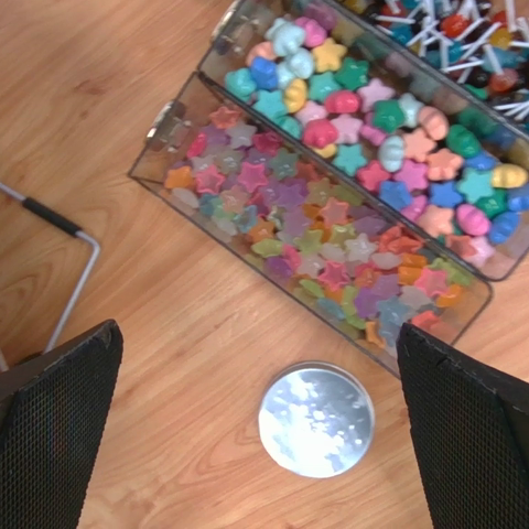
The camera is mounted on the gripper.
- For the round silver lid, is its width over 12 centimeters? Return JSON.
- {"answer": false}
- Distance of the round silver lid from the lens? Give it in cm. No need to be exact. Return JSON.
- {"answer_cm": 35}
